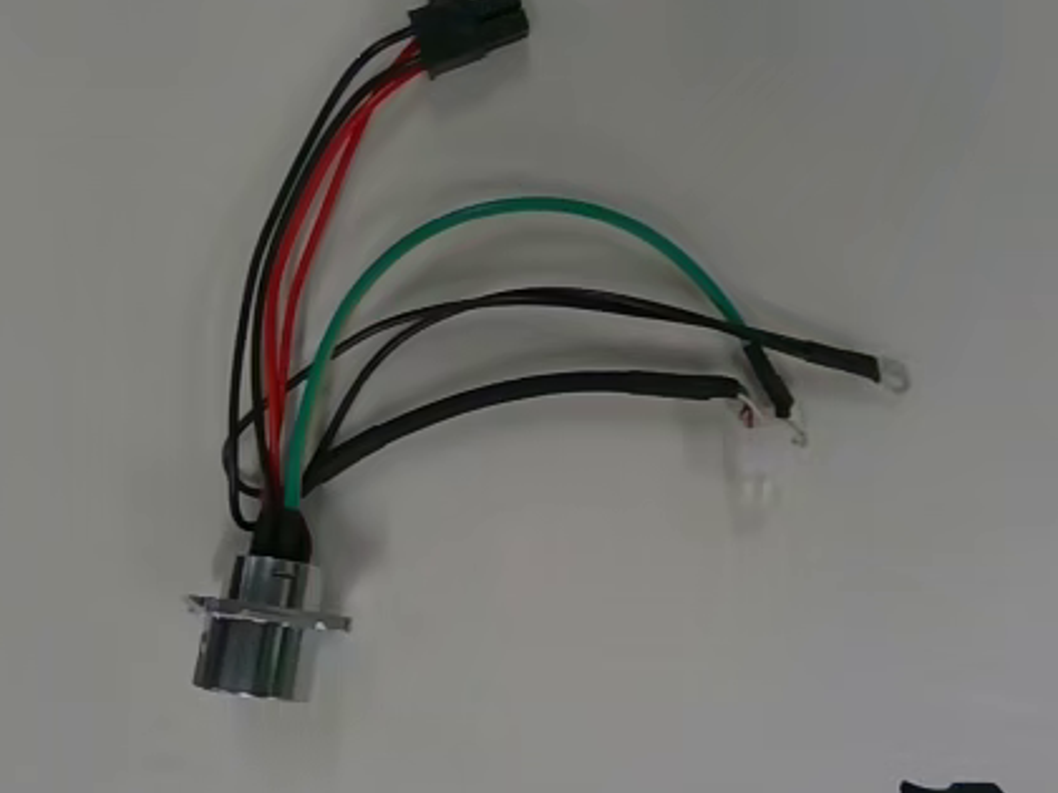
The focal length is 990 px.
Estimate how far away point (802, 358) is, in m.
0.22
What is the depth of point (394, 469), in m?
0.23
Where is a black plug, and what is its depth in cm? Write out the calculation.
Position in the image: (469, 33)
Opposite edges: (416, 43), (522, 2)
Span in pixels = √((522 - 416)² + (43 - 2)²) = 114 px
True span ≈ 2.5 cm
Distance = focal length · true span / span in pixels = 990 · 2.5 / 114 = 21.7 cm
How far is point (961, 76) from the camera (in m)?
0.22
